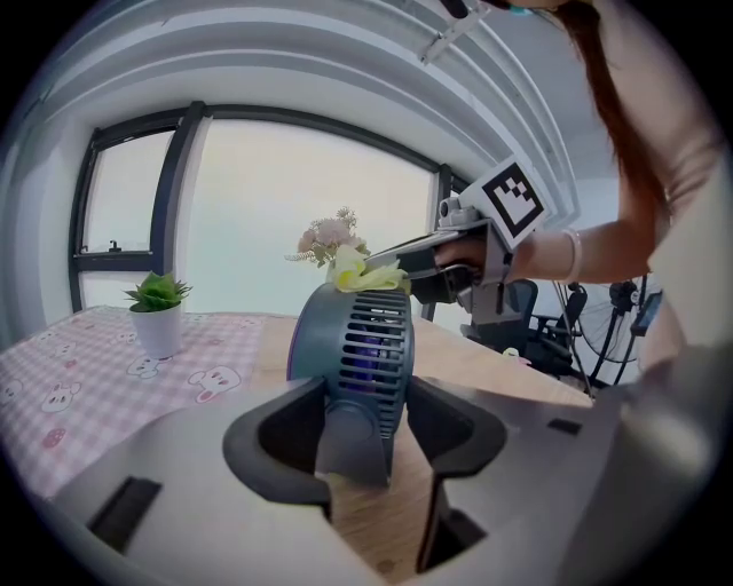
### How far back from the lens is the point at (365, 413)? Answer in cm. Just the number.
8.8

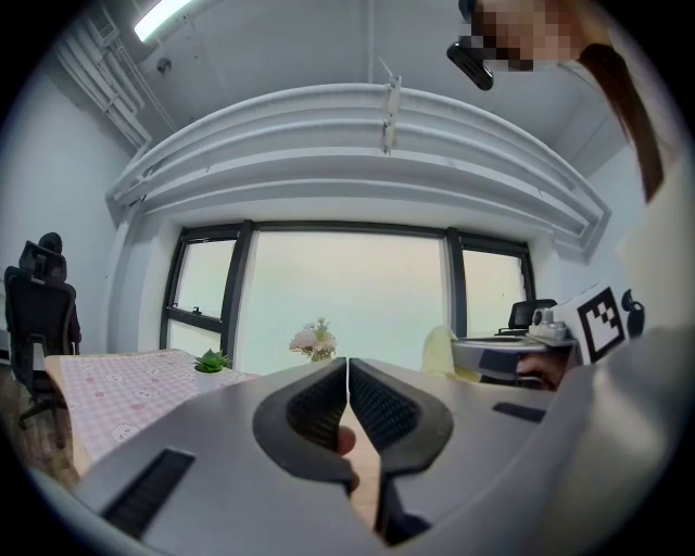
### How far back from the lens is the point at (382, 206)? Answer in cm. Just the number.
102.2

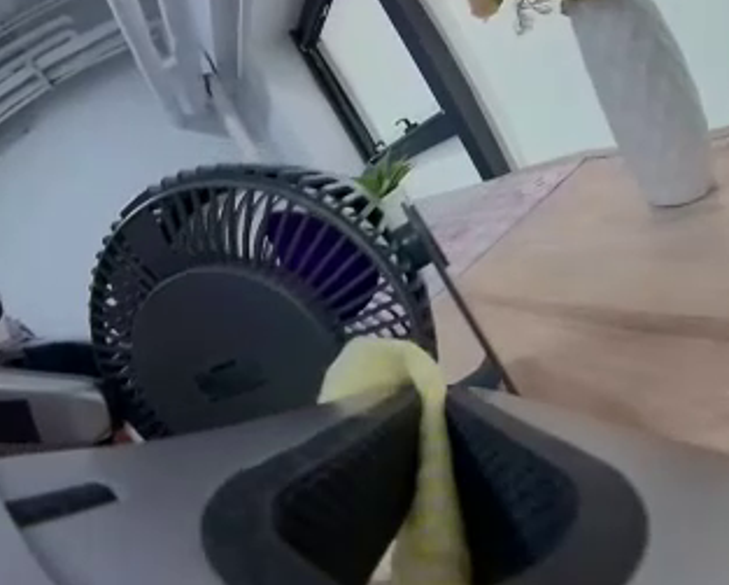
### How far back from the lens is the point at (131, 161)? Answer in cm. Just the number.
239.2

